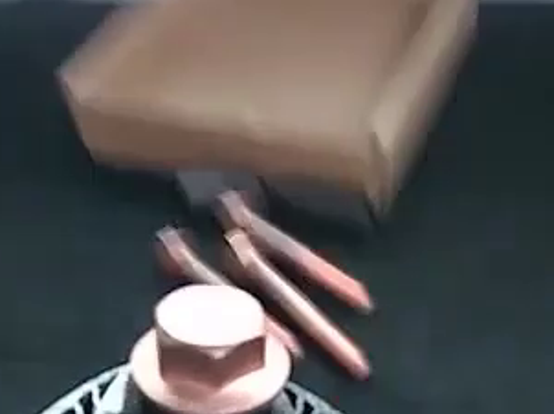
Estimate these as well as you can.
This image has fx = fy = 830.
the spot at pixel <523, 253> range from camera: 36.9 centimetres.
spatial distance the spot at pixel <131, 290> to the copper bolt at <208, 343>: 26.6 centimetres.
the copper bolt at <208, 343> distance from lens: 11.2 centimetres.
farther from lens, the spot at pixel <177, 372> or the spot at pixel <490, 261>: The spot at pixel <490, 261>.
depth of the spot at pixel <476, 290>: 35.6 centimetres.
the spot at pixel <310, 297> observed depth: 35.2 centimetres.
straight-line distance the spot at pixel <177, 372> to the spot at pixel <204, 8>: 42.4 centimetres.
